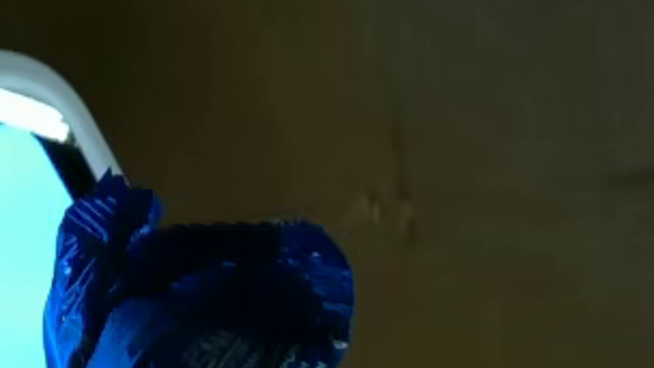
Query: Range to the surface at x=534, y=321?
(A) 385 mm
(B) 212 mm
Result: B
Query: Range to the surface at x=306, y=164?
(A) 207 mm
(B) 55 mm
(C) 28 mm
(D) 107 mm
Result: A
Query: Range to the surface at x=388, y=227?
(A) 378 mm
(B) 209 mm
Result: B
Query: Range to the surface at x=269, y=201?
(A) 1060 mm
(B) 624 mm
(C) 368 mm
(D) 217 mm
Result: D
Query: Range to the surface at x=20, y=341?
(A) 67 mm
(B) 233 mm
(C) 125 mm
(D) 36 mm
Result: C
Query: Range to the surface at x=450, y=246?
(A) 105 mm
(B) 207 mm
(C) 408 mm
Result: B
